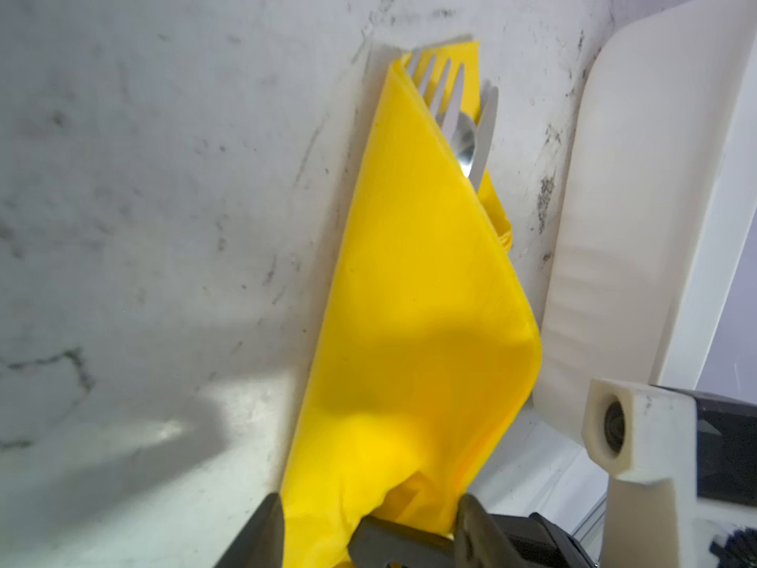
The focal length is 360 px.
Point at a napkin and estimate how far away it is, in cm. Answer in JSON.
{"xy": [414, 329], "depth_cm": 11.4}
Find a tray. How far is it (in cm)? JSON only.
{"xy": [645, 192], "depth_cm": 16.2}
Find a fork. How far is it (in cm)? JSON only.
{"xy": [454, 104], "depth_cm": 11.6}
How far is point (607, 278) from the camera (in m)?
0.181
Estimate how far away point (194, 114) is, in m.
0.082
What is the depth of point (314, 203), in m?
0.106
